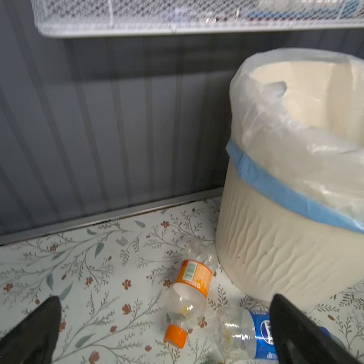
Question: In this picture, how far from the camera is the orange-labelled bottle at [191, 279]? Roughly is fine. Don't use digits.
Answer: thirteen inches

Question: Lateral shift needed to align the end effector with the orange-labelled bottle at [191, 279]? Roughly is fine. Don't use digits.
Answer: right by two inches

